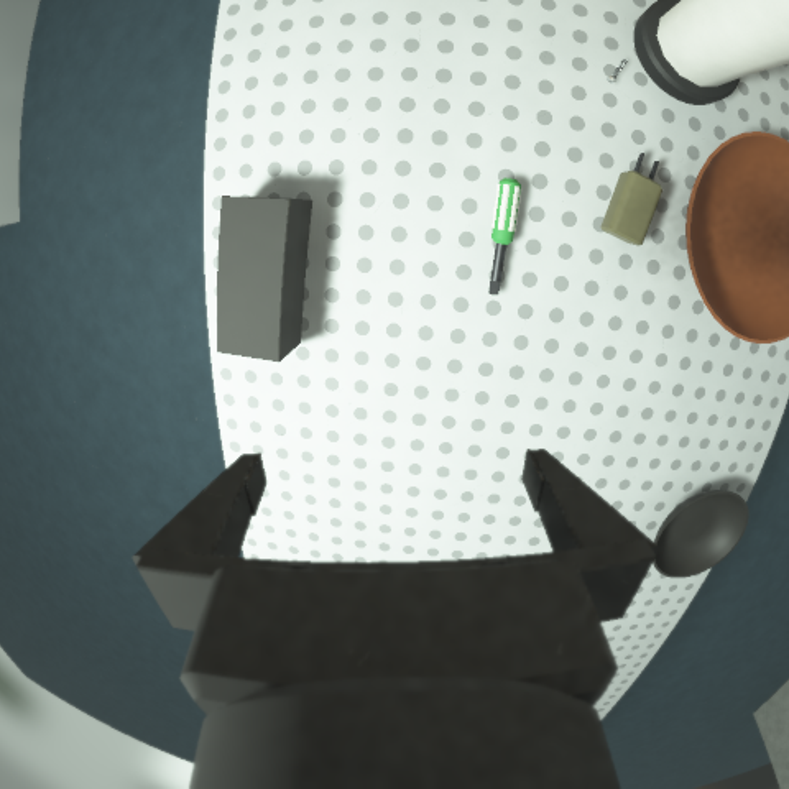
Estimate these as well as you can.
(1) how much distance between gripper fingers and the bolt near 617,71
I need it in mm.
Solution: It measures 317 millimeters.
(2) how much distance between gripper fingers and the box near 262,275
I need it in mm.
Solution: It measures 207 millimeters.
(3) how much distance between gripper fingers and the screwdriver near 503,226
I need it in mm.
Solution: It measures 219 millimeters.
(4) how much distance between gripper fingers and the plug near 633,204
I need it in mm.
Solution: It measures 253 millimeters.
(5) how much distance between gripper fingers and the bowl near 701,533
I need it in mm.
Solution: It measures 427 millimeters.
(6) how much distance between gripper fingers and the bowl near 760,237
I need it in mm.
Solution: It measures 357 millimeters.
